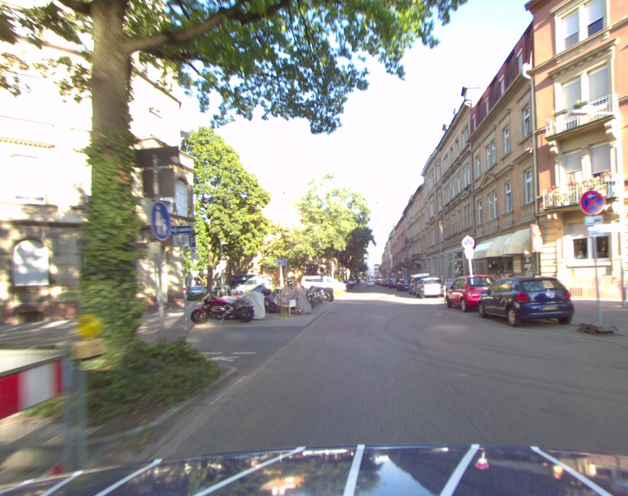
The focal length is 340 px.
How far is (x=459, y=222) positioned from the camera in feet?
102

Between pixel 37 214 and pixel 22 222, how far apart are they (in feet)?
2.06

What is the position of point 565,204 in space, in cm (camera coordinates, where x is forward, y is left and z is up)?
(1427, -1169, 201)

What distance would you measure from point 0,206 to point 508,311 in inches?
809

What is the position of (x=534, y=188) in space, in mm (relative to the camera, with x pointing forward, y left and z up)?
(16908, -11900, 3209)

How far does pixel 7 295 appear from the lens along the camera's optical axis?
16.4 meters

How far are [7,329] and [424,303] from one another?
65.7 feet

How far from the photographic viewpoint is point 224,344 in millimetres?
9387

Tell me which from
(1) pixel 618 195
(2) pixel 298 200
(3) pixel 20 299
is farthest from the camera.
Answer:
(2) pixel 298 200

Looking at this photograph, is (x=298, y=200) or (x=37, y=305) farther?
(x=298, y=200)

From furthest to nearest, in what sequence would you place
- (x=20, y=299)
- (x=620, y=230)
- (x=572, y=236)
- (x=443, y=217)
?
(x=443, y=217) → (x=20, y=299) → (x=572, y=236) → (x=620, y=230)

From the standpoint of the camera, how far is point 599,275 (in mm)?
13539

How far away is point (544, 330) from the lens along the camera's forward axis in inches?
344

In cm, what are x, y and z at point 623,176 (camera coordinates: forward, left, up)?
(1300, -1333, 311)

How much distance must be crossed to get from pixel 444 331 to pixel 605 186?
35.0 ft

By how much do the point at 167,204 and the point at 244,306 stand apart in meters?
8.92

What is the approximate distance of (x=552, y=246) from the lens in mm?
15433

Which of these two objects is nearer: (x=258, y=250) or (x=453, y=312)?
(x=453, y=312)

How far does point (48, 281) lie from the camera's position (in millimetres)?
17040

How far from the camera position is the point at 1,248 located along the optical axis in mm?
16535

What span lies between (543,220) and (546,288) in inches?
372

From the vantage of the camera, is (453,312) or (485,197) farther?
(485,197)

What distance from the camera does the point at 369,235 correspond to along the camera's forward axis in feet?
137
